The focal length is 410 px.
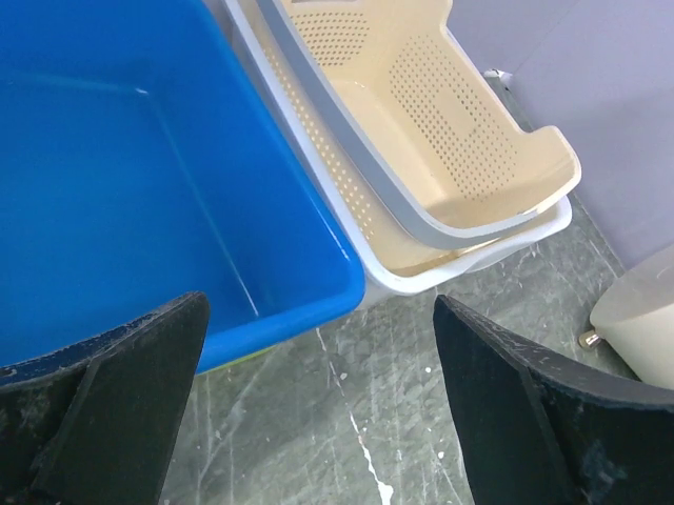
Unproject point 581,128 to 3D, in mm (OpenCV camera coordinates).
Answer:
(486, -250, 807)

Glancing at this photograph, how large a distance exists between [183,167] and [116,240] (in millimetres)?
114

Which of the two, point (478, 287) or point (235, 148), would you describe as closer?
point (235, 148)

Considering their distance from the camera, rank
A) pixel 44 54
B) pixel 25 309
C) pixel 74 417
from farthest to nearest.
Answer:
pixel 44 54, pixel 25 309, pixel 74 417

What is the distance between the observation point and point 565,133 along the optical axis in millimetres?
836

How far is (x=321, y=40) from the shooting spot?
1.863 ft

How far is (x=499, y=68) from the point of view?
0.886m

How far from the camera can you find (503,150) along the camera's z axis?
1.727 ft

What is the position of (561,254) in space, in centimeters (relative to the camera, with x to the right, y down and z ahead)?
(38.3, -0.2, 69.4)

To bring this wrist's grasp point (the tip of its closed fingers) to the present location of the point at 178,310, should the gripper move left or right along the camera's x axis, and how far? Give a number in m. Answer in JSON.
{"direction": "left", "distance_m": 0.046}

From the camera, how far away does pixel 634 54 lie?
0.708 meters

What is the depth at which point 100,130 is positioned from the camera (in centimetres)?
42.5

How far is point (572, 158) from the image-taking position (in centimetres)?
46.7

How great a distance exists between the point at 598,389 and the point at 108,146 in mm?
468

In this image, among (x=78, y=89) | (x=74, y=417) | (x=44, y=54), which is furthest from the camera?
(x=78, y=89)

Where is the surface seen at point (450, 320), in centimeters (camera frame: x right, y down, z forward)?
(3.8, 2.1, 13.5)

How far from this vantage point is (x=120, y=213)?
15.55 inches

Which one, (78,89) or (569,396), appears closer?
(569,396)

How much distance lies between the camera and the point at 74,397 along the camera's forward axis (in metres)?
0.068

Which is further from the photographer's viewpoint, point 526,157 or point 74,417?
point 526,157

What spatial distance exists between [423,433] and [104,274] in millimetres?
372

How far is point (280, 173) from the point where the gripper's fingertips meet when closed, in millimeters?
246

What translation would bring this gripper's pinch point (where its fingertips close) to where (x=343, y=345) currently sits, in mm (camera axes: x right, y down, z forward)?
(8, 86, 331)

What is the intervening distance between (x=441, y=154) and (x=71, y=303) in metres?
0.497

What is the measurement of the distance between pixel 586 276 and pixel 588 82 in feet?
1.249

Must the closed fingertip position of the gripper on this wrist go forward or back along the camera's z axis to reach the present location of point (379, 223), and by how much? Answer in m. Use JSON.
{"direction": "forward", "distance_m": 0.226}

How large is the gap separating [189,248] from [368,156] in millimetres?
200
